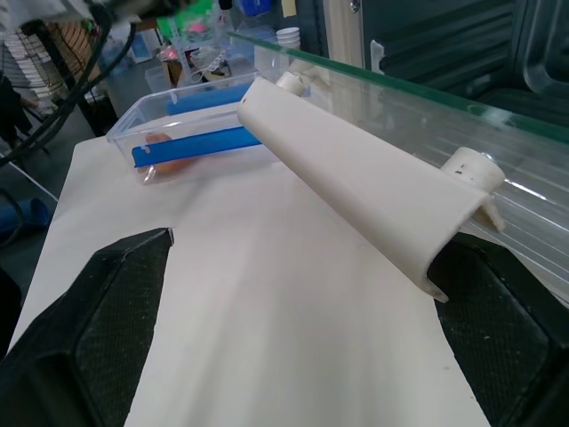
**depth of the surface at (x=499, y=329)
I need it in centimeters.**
6.5 cm or so.

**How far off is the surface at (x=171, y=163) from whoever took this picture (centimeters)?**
It's about 43.1 cm away.

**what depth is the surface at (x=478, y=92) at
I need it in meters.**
Roughly 0.327 m from the viewpoint.

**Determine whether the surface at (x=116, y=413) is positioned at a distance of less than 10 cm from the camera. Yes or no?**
yes

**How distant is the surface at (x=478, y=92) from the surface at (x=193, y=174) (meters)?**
That's roughly 0.301 m.

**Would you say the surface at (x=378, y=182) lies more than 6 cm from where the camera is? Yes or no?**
yes

